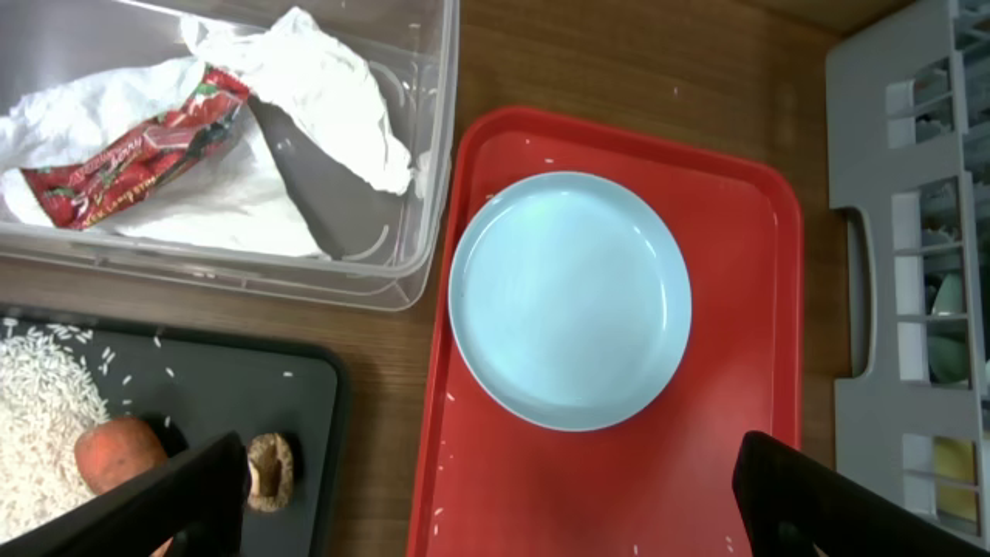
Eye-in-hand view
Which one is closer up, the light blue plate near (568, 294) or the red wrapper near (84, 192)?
red wrapper
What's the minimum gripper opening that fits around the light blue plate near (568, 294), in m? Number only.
0.187
